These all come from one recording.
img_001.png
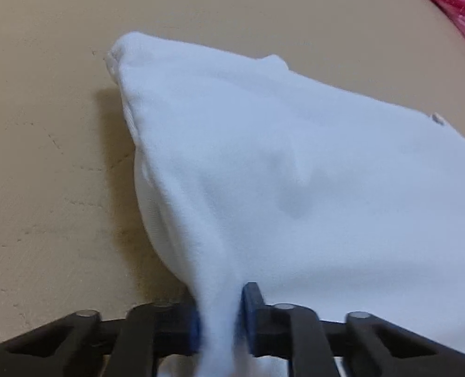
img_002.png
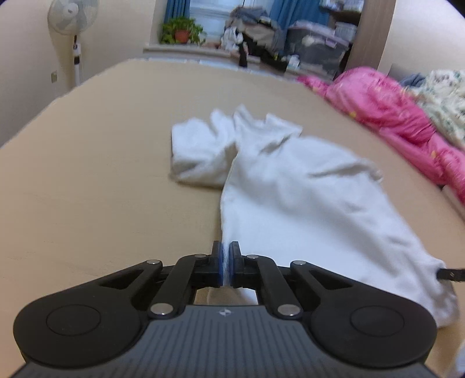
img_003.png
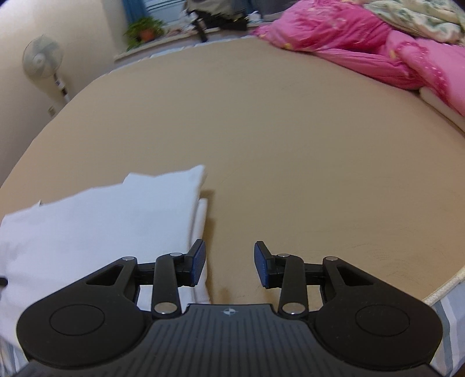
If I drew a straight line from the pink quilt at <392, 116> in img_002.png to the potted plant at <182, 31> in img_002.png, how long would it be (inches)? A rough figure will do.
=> 76 inches
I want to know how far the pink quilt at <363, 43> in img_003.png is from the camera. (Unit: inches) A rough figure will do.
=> 22 inches
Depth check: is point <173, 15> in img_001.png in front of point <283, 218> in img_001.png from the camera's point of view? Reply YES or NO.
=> NO
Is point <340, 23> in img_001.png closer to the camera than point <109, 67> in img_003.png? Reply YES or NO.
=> YES
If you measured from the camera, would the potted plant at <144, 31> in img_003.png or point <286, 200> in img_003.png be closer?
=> point <286, 200> in img_003.png
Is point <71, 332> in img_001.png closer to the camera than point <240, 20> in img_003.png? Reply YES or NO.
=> YES
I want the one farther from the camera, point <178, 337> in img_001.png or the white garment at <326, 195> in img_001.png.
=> the white garment at <326, 195> in img_001.png
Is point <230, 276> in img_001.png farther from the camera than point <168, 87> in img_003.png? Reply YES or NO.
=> NO
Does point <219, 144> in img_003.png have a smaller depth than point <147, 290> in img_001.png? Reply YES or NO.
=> NO
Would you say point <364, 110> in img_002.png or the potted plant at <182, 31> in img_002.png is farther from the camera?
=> the potted plant at <182, 31> in img_002.png
